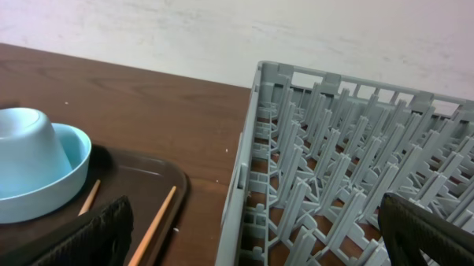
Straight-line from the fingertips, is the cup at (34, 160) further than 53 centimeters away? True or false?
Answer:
false
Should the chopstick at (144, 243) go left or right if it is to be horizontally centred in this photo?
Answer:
right
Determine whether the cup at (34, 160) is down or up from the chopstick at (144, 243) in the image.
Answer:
up
